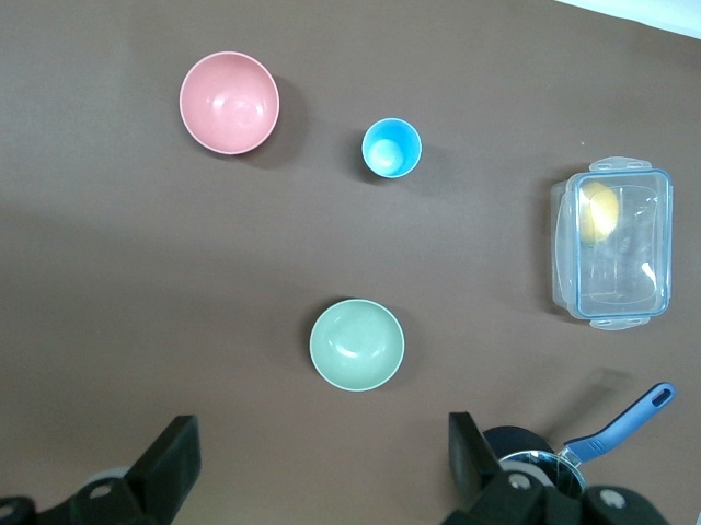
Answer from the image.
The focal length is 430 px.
[request] Can you tell how far the surface at (135, 238) is from the camera, in centimeters? Return JSON.
[reply] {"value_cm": 63.7}
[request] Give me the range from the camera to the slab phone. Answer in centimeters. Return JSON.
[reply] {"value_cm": null}
[request] Can you see a light-blue cup? Return JSON.
[reply] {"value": true}
